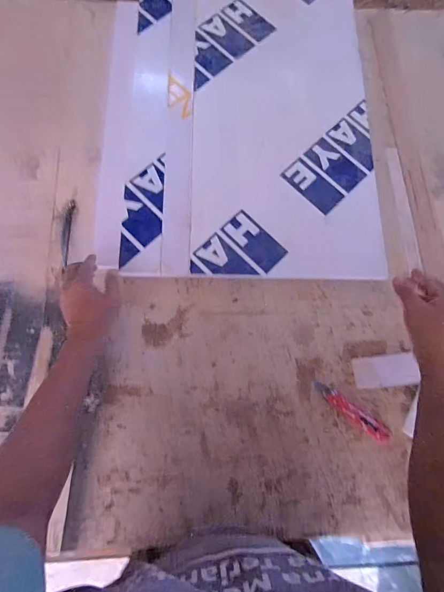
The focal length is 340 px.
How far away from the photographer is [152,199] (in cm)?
69.5

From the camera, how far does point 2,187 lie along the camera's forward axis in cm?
72.5

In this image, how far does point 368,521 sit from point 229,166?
0.737 m

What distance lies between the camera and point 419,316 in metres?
0.461

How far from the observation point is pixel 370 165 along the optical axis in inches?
29.01

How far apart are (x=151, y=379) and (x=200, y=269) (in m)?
0.232

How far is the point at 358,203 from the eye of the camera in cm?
71.0

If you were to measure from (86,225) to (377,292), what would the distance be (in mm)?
625

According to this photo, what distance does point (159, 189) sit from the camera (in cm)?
70.2

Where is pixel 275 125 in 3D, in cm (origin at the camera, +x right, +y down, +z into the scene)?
(11.9, -38.2, 75.3)

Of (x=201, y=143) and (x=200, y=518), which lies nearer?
(x=200, y=518)

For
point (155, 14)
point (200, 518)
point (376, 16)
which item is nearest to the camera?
point (200, 518)

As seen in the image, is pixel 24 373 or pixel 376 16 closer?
pixel 24 373

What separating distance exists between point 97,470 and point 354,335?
1.790ft

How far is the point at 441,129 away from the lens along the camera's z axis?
78.8cm

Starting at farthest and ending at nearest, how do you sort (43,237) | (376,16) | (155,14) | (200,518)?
(376,16) → (155,14) → (43,237) → (200,518)

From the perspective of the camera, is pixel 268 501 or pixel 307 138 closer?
pixel 268 501

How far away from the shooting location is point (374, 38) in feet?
2.859

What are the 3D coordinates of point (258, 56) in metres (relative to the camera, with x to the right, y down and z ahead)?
(0.086, -0.571, 0.801)

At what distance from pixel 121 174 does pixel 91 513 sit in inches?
25.23

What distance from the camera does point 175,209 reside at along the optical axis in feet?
2.274

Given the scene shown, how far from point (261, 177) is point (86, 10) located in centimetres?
70.0

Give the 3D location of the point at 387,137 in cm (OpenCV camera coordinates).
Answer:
(39.2, -37.7, 79.7)
